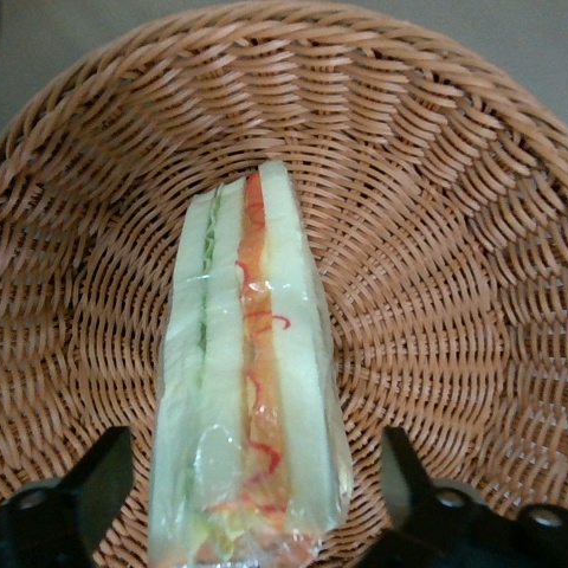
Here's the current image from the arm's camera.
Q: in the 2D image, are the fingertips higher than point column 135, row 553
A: yes
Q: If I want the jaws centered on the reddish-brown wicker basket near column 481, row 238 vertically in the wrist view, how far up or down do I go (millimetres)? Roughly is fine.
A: up by 67
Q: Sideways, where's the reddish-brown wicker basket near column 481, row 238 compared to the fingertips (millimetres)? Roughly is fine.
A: right by 100
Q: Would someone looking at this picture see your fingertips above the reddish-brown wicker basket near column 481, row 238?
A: no
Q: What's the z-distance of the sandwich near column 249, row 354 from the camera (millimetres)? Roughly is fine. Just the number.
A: 138
